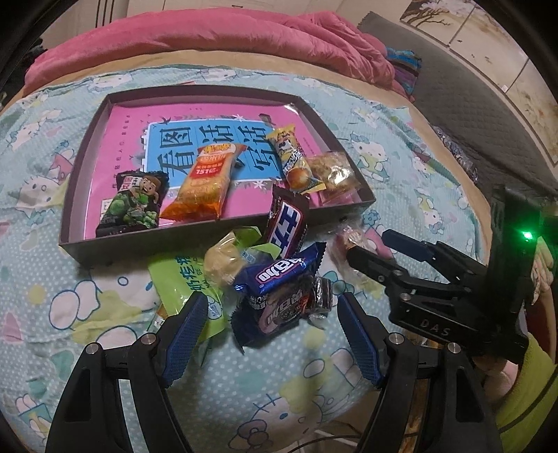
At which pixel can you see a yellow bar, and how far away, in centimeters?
(294, 162), 21.7 centimeters

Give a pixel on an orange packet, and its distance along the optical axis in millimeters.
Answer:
[206, 181], 146 millimeters

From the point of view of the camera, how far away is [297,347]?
15.7 centimetres

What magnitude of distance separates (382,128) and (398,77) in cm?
121.2

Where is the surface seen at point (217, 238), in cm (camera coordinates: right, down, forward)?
(-4.3, 0.0, 15.9)

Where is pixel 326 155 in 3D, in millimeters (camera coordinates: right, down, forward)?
(60, -96, 232)

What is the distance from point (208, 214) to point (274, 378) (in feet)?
0.43

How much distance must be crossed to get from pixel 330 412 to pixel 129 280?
0.21m

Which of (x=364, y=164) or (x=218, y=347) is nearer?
(x=218, y=347)

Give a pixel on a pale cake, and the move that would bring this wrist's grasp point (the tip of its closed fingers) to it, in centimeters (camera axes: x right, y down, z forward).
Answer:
(223, 261), offset (-3.4, -1.9, 1.1)

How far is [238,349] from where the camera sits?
142 millimetres

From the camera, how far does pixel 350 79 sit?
25.39 inches

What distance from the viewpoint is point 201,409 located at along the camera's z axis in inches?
4.37

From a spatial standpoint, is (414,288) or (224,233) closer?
(414,288)

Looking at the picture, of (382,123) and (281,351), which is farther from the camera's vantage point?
(382,123)

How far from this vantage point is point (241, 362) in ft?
0.45

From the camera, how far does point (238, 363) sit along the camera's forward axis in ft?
0.45

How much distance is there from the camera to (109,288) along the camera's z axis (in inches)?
4.83

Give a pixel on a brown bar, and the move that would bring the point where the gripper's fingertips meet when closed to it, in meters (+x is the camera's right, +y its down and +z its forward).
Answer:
[287, 222], offset (0.009, -0.046, 0.021)

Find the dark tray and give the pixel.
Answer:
[71,195]

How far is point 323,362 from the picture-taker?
0.517 ft

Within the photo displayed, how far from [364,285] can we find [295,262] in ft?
0.35

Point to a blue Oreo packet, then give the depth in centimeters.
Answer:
(279, 278), 12.5 centimeters
